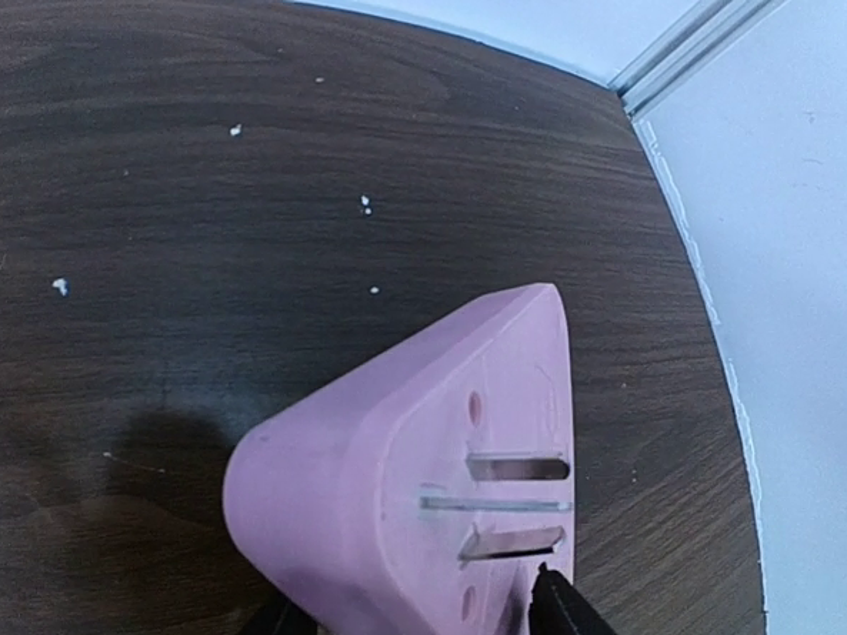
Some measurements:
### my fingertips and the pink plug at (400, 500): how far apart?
4.0 cm.

